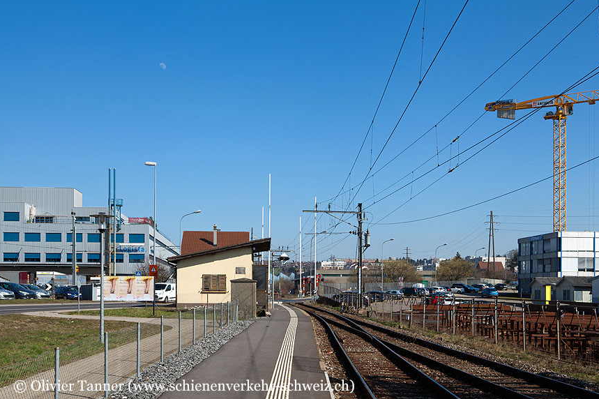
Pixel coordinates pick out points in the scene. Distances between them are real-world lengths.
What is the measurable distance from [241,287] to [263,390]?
22.3 meters

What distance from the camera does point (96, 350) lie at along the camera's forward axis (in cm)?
1181

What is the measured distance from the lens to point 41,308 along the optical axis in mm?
36886

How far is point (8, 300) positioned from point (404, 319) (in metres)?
31.4

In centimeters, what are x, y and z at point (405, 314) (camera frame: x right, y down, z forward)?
(759, 828, 4142)

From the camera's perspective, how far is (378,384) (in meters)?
13.2

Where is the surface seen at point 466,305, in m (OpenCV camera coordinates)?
(12.42, 7.90, 42.95)

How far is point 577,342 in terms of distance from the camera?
24863mm

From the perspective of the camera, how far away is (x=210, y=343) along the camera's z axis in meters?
19.6

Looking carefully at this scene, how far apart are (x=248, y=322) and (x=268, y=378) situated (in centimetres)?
1835

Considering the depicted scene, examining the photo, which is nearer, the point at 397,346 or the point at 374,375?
the point at 374,375

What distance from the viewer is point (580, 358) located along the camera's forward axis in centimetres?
1952

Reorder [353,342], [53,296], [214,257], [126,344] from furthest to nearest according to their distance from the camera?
[53,296] → [214,257] → [353,342] → [126,344]

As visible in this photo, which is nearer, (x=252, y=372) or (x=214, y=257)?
(x=252, y=372)

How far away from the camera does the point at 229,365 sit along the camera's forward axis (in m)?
14.5

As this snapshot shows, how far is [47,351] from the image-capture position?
53.8ft

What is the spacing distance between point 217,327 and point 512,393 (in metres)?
16.2

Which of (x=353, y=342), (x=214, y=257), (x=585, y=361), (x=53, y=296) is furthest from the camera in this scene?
(x=53, y=296)

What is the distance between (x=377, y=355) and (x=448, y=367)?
13.4ft

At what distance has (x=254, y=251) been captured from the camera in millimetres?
40118

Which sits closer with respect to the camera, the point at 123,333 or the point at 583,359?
the point at 123,333

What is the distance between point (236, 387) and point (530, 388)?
6.45 meters

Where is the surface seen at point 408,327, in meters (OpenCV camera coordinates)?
(5.92, 6.93, 31.29)
